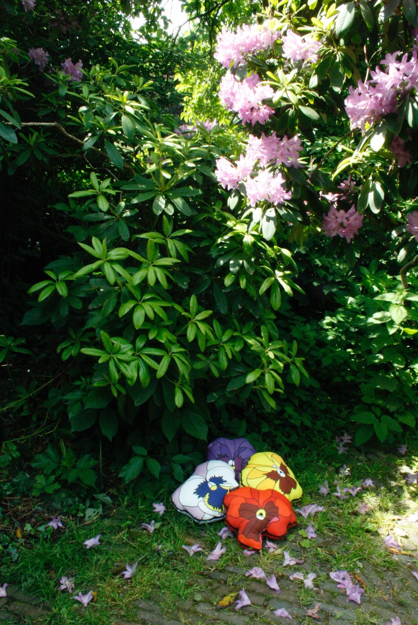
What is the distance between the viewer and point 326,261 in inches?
150

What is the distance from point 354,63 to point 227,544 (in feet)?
7.18

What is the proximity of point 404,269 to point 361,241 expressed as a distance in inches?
10.5

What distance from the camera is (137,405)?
7.42 ft

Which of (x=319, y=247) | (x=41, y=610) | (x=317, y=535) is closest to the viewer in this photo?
(x=41, y=610)

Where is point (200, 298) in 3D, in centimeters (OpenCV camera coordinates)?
(-5, -9, 289)

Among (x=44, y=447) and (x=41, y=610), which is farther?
(x=44, y=447)

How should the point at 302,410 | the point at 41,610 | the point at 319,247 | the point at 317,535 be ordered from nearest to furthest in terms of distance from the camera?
the point at 41,610 < the point at 317,535 < the point at 302,410 < the point at 319,247

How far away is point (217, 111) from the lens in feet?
14.2

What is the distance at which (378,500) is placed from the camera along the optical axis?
2.70 meters

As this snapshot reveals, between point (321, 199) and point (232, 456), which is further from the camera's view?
point (232, 456)

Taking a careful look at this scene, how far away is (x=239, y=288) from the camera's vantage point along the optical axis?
2664mm

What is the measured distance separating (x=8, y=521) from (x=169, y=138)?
82.5 inches

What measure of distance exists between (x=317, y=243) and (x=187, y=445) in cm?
216

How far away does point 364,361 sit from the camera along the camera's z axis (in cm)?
330

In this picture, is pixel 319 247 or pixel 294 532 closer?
pixel 294 532

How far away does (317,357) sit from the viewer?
3478mm

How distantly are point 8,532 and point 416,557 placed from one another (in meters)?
1.96

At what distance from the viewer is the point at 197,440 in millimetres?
2861

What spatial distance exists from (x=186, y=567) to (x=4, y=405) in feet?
5.22

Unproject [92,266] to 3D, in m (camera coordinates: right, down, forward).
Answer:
(-0.53, -0.21, 2.20)

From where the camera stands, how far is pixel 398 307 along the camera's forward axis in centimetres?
291

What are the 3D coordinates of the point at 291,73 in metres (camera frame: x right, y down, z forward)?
(0.33, -0.97, 1.98)
